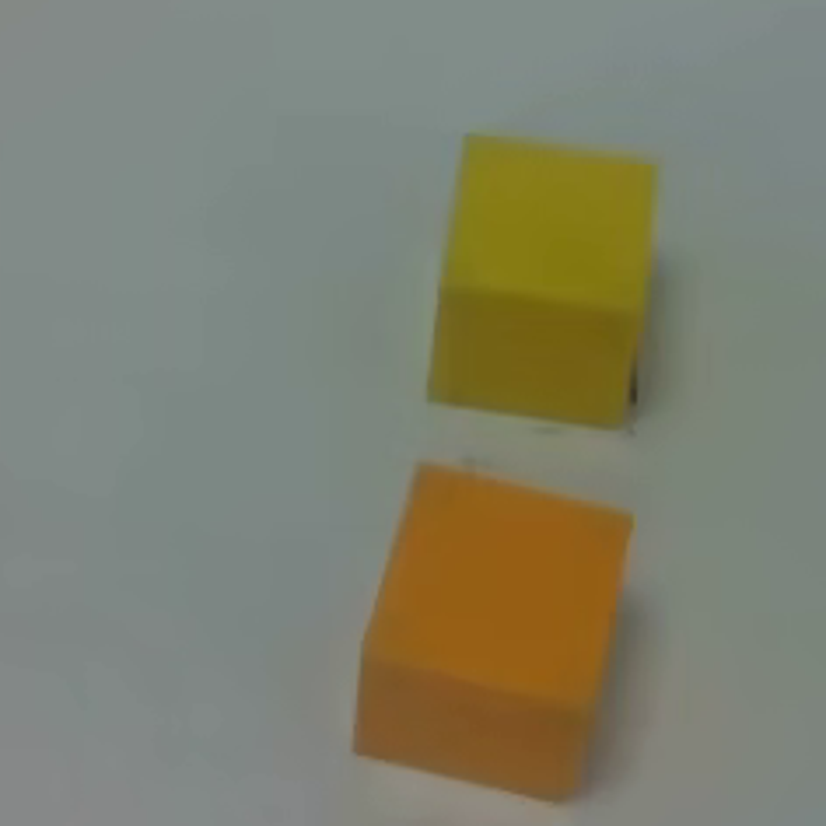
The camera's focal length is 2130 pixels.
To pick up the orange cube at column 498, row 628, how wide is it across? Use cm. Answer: That'd be about 4.1 centimetres.
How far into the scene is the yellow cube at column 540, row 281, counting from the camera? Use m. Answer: About 0.410 metres from the camera.
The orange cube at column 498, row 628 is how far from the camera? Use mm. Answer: Roughly 366 millimetres.
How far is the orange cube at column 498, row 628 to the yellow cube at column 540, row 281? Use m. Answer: My estimate is 0.075 metres.
